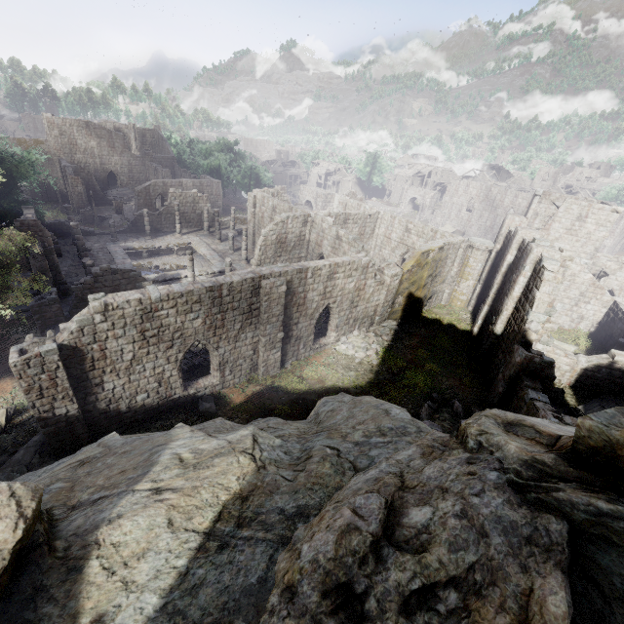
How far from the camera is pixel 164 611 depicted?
9.55 feet

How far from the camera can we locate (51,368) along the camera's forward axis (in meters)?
11.1

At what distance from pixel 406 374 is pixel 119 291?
19.7 meters

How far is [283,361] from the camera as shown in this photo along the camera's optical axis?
19.5 meters

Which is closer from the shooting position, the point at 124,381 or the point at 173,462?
the point at 173,462

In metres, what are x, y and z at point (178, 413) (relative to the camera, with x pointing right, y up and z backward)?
(-6.75, -5.17, -15.83)

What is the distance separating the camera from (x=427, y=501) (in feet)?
8.63

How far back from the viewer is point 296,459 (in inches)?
182

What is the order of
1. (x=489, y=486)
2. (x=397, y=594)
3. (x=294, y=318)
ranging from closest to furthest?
(x=397, y=594)
(x=489, y=486)
(x=294, y=318)

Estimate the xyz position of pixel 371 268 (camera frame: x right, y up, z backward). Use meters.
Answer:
(3.95, 2.86, -20.58)

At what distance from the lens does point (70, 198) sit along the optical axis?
4919 cm

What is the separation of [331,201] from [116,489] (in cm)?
5509

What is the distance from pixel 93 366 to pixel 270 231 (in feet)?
56.1

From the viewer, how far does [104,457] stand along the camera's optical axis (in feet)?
16.1

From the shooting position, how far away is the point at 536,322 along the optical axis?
16.2m

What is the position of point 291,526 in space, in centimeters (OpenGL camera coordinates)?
(-24, -250, -363)

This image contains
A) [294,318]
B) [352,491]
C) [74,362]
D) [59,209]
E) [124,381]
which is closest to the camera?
[352,491]

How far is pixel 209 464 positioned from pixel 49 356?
10.2m

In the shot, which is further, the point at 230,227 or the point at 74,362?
the point at 230,227

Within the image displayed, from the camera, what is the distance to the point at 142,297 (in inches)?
484

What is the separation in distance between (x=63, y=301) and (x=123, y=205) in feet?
105

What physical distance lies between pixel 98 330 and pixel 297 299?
9501mm

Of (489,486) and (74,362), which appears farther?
(74,362)
